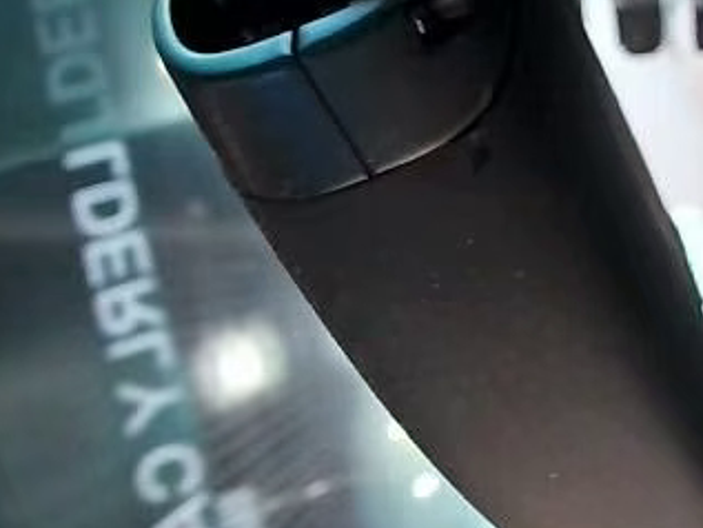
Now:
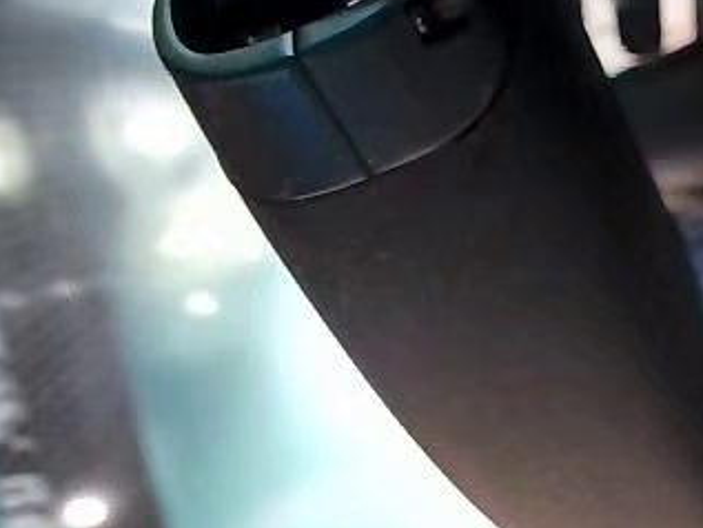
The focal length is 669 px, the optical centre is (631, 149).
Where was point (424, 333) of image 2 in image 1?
on the gripper
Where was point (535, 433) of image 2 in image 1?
on the gripper
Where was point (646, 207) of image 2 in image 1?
on the gripper
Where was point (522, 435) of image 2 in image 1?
on the gripper
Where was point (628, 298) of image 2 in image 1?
on the gripper
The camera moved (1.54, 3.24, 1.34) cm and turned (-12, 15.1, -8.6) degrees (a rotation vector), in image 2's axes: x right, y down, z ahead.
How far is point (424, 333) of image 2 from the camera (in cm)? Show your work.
Same point in image 1: it moves with the camera, so can't triangulate
Depth ≈ 6.1 cm
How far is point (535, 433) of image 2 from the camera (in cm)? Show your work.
Same point in image 1: it moves with the camera, so can't triangulate
Depth ≈ 6.7 cm
